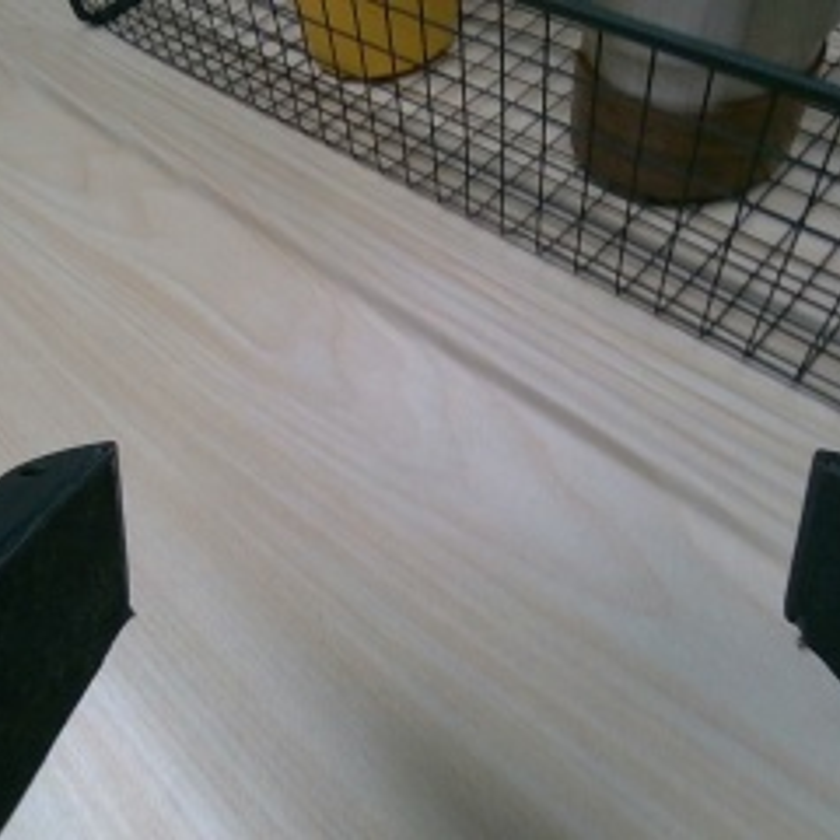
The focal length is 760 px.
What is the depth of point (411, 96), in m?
0.28
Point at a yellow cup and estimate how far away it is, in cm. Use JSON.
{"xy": [372, 40], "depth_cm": 27.3}
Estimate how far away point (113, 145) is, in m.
0.29
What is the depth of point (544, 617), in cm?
16.7
